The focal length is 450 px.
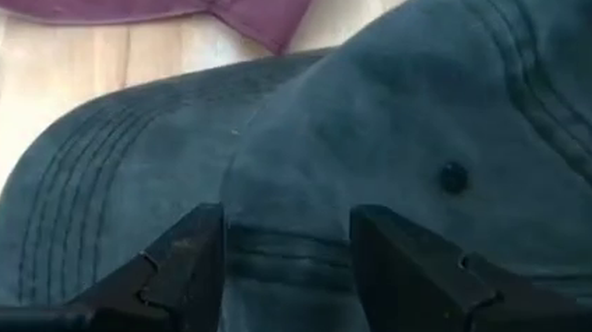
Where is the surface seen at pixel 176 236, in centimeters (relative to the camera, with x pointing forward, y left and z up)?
(8.2, 2.2, -1.3)

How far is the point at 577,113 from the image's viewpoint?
125mm

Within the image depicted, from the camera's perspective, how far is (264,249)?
11.3cm

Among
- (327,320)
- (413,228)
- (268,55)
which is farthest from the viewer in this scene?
(268,55)

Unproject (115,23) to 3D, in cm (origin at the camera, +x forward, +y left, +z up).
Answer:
(18.6, 7.8, 6.2)

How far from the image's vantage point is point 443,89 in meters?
0.123

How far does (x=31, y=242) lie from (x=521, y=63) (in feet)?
0.486

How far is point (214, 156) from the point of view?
0.129 m

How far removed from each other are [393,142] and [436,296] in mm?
58

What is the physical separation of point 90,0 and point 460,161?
158 mm

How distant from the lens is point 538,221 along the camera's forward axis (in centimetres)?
12.5

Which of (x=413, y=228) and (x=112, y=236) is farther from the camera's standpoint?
(x=112, y=236)

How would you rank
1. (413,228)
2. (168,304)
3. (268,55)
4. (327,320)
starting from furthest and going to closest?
(268,55) > (327,320) > (413,228) > (168,304)

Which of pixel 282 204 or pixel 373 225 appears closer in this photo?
pixel 373 225

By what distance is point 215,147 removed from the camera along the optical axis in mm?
130

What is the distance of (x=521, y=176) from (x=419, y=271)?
0.066m

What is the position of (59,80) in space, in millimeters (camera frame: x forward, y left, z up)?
(181, 100, 36)

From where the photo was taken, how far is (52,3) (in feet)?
0.604

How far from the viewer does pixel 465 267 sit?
0.246 feet

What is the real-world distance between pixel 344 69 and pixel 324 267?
50 mm

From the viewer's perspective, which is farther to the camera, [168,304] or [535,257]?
[535,257]

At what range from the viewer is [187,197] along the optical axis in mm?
126

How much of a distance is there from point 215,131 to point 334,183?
40 mm
